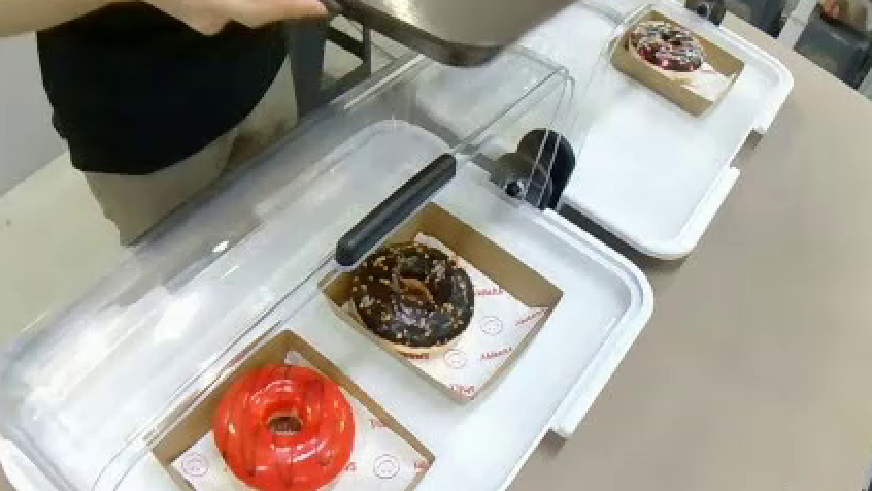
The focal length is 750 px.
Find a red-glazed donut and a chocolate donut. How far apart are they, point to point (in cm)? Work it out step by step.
Red-glazed donut: pixel (283, 423), depth: about 49.8 cm
Chocolate donut: pixel (413, 296), depth: about 58.8 cm
Offset across the image: about 12.1 cm
Depth offset = 58.8 - 49.8 = 9.0 cm
Distance = sqrt(offset across the image^2 + depth offset^2) = sqrt(12.1^2 + 9.0^2) = 15.1 cm
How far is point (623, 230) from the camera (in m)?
0.762
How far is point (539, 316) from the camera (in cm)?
64.9
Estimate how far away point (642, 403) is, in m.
0.660
